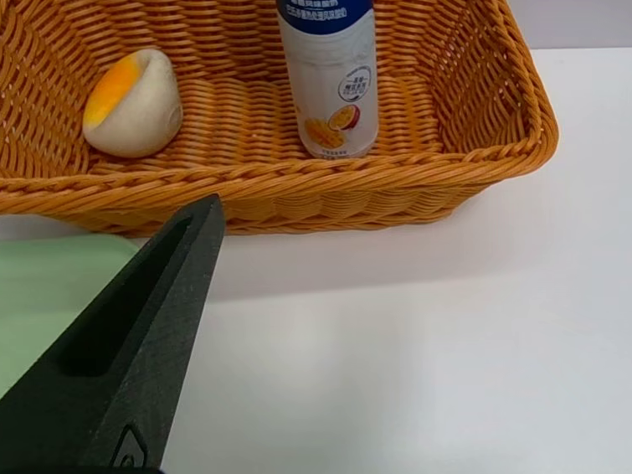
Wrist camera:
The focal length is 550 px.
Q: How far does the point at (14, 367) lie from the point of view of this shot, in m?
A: 0.300 m
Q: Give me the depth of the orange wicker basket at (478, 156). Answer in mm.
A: 260 mm
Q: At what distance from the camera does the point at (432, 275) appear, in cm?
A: 32.9 cm
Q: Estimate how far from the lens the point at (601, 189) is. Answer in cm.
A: 36.5 cm
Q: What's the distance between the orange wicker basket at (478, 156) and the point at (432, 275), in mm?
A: 94 mm
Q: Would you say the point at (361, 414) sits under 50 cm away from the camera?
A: yes
